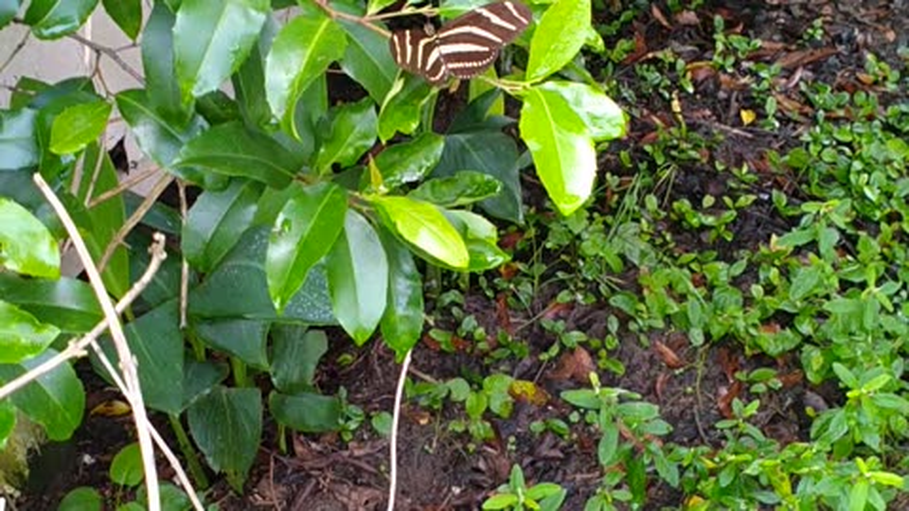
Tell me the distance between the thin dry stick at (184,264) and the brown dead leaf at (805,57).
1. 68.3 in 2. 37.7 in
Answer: 2.
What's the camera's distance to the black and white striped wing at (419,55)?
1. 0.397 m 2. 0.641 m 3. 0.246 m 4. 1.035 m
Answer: 4.
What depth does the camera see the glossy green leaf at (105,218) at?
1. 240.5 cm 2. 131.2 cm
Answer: 2.
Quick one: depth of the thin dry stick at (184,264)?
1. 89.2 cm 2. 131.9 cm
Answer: 2.
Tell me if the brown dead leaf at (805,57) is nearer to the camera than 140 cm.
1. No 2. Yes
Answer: 1.
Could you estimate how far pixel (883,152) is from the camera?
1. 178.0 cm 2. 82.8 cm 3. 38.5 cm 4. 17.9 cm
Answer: 1.
